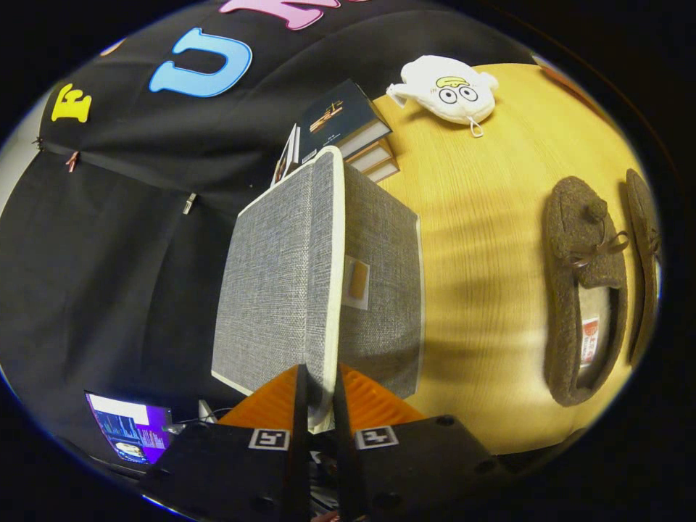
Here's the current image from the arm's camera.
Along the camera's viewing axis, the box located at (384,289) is 21 centimetres out.
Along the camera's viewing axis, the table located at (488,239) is 26 centimetres out.
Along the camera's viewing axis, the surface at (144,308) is 65 centimetres out.
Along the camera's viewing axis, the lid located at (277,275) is 19 centimetres out.
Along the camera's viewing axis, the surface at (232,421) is 7 centimetres out.
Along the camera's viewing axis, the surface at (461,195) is 30 centimetres out.
